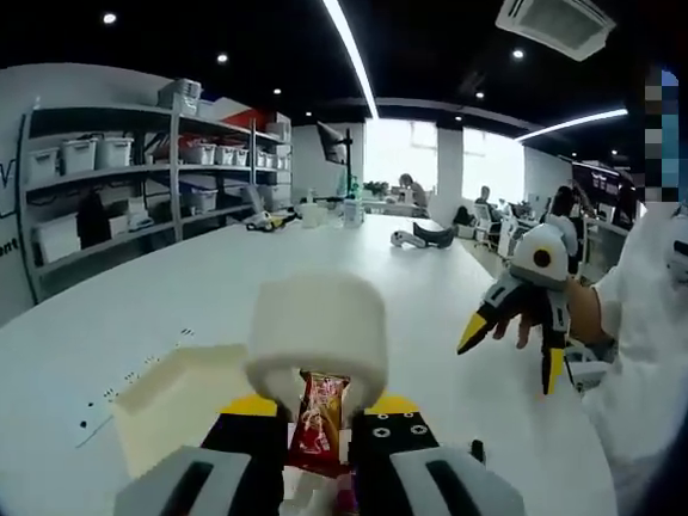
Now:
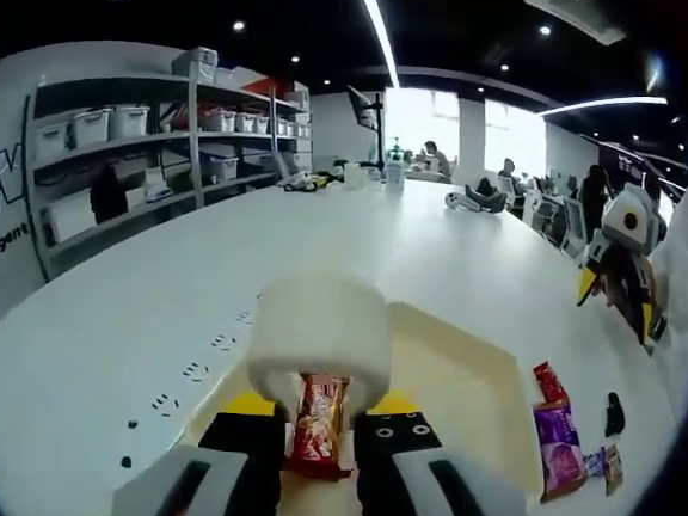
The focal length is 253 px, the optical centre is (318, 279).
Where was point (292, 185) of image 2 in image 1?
[253, 224]
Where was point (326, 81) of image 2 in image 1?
[308, 113]
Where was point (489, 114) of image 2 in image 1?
[466, 142]
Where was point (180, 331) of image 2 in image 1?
[130, 352]
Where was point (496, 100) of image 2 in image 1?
[474, 128]
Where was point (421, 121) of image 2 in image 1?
[399, 151]
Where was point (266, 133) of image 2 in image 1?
[246, 165]
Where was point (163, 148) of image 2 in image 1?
[146, 177]
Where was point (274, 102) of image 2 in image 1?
[254, 134]
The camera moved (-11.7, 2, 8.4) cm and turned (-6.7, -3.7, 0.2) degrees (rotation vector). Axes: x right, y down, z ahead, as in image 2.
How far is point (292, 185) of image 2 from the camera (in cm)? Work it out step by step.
In image 1: (253, 224)
Lens distortion: small
Corrected for the turn = (253, 224) rotated by (6.7, 3.7, -0.2) degrees = (268, 193)
Disparity in x = 268 − 292 = -24 px
Pixels from centre = 268 − 318 = -50 px
Depth = (focal length × move right − pixels from centre × move ahead) ÷ disparity = (253 × (-11.7) − (-50) × 8.4) ÷ (-24) = (-2960.1 − (-420)) ÷ (-24) = -2540.1 ÷ (-24) = 105.8 cm
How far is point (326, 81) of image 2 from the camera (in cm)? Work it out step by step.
In image 1: (308, 113)
Lens distortion: too large to triangulate
Estimated depth ≈ 405.2 cm
